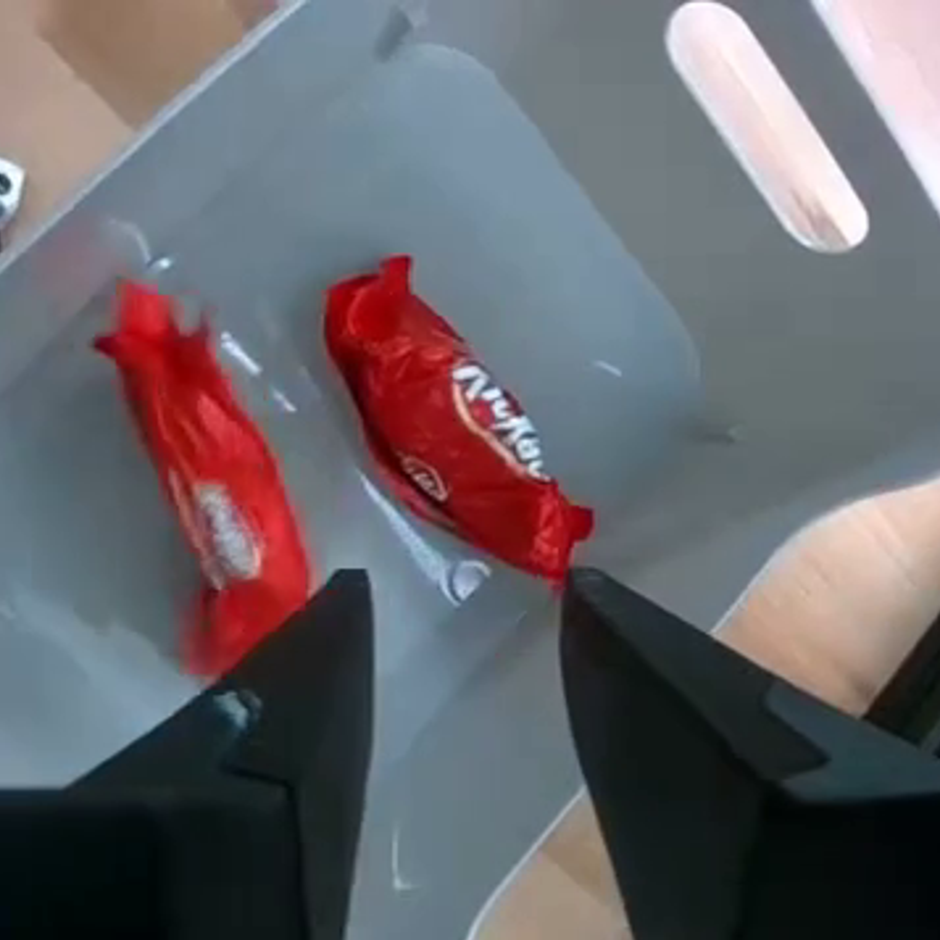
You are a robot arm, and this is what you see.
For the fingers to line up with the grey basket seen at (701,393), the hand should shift 6.5cm to the right.
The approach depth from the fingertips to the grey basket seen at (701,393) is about 11.7cm.
